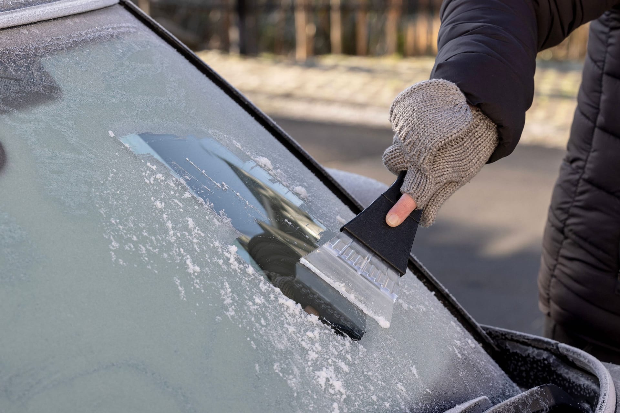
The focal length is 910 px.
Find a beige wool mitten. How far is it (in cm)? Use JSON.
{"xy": [436, 142], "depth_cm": 103.2}
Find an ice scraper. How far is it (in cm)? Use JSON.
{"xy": [369, 256], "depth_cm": 95.8}
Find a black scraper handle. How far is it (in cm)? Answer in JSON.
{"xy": [382, 231], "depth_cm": 97.9}
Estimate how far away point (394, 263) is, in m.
0.966
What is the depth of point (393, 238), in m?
0.982
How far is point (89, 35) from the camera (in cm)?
100.9
